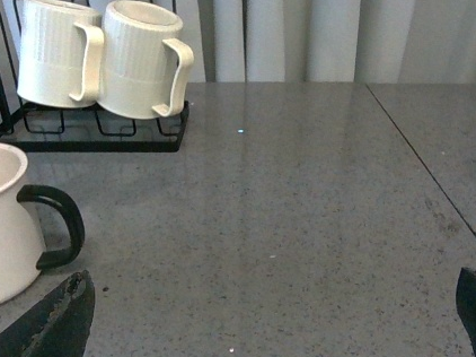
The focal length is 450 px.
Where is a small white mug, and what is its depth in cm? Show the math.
Location: (62, 35)
Opposite edges: (57, 106), (64, 1)
Size in the image = sqrt((64 - 57)**2 + (106 - 1)**2) = 105 px
Physical size ~ 10.3 cm
Distance = focal length * physical size / size in the image = 450 * 10.3 / 105 = 44.1 cm
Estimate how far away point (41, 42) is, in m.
0.438
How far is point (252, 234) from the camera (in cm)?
37.4
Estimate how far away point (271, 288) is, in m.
0.319
